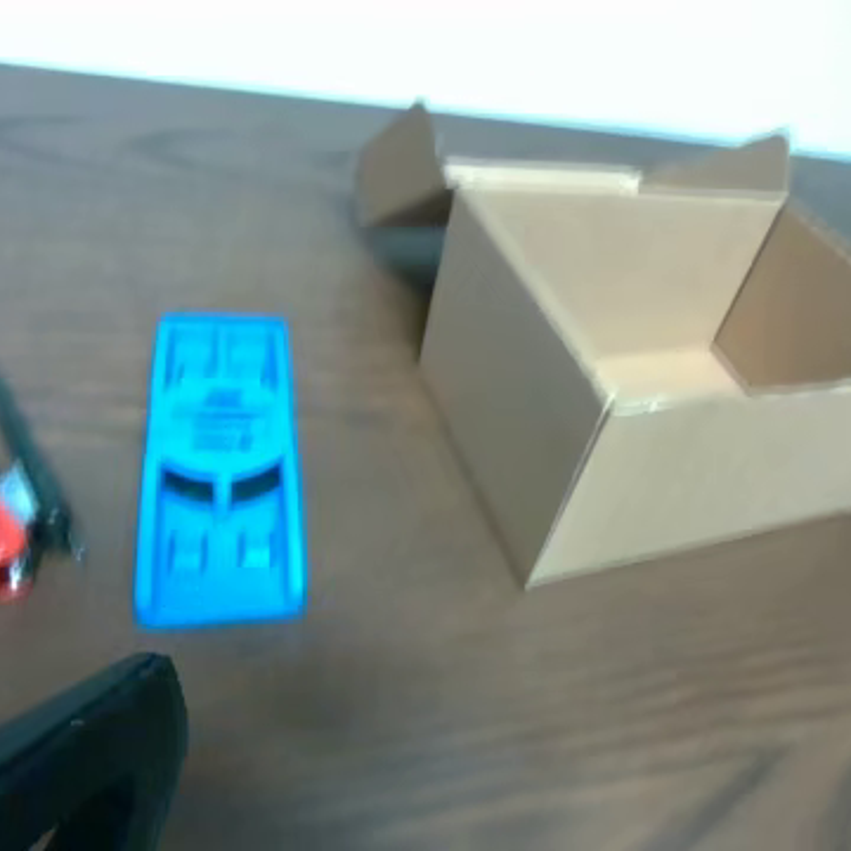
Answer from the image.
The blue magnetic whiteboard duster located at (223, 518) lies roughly 8.1 inches from the fingertips.
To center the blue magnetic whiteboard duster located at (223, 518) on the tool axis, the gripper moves 4.3 inches to the left and 3.0 inches down.
